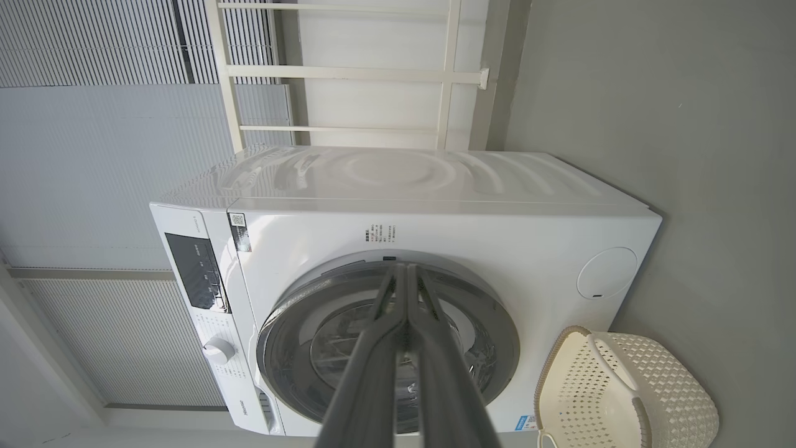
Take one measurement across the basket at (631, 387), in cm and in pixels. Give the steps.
Physical span ≈ 25.9 cm
Opposite edges: (537, 387), (701, 387)
Span in the image = 701 - 537 = 164 px
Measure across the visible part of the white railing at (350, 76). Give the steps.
Physical span ≈ 88.7 cm
Opposite edges: (219, 76), (487, 76)
Span in the image = 487 - 219 = 268 px
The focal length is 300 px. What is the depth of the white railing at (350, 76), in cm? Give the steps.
Distance = focal length * physical span / span in the image = 300 * 88.7 / 268 = 99.3 cm
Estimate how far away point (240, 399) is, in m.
0.60
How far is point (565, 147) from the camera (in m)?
0.73
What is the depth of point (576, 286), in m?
0.49
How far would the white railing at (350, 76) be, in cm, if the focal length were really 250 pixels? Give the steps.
Distance = focal length * physical span / span in the image = 250 * 88.7 / 268 = 82.7 cm
